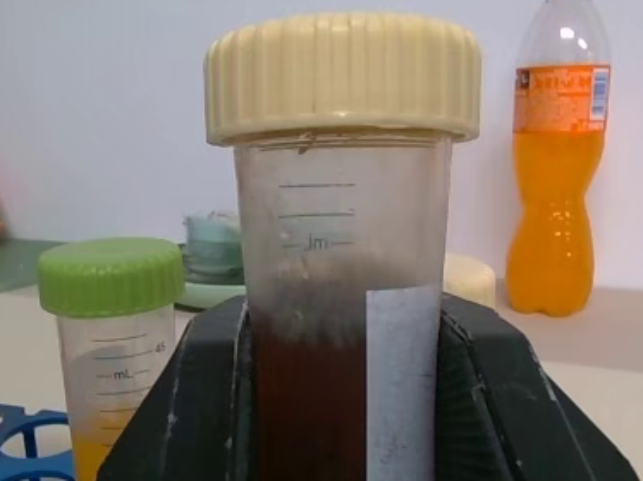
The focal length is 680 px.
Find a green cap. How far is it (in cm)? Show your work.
Pixel: (109, 277)
Edges: (40, 283), (182, 271)
Apparent size = sqrt((182 - 40)^2 + (283 - 271)^2) = 143 px
True size ≈ 3.3 cm
Distance = focal length * true size / apparent size = 680 * 3.3 / 143 = 15.7 cm
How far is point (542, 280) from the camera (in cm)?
50.3
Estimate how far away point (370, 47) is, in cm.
7.0
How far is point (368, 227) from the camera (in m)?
0.07
